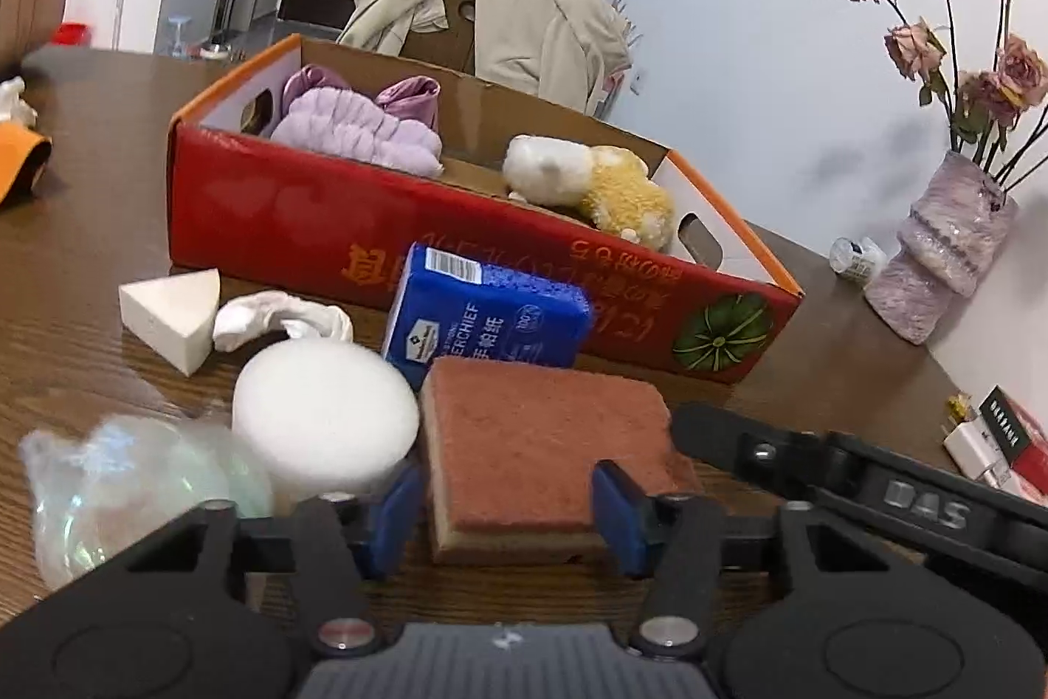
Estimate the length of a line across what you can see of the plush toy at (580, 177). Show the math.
Real size ≈ 12.8 cm
Opposite edges: (507, 151), (673, 212)
Size in the image = √((673 − 507)² + (212 − 151)²) = 177 px
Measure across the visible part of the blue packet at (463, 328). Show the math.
Real size ≈ 7.5 cm
Opposite edges: (390, 309), (574, 358)
Size in the image = √((574 − 390)² + (358 − 309)²) = 190 px
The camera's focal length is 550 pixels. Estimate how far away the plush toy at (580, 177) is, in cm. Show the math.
Depth = focal length × real size / size in the image = 550 × 12.8 / 177 = 39.8 cm
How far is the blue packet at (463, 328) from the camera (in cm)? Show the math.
Depth = focal length × real size / size in the image = 550 × 7.5 / 190 = 21.7 cm
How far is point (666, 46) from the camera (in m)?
1.53
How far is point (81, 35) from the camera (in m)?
1.71
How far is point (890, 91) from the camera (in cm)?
70.5
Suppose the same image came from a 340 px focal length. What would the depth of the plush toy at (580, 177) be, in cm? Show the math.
Depth = focal length × real size / size in the image = 340 × 12.8 / 177 = 24.6 cm
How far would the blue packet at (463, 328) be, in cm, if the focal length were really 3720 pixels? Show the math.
Depth = focal length × real size / size in the image = 3720 × 7.5 / 190 = 146.8 cm
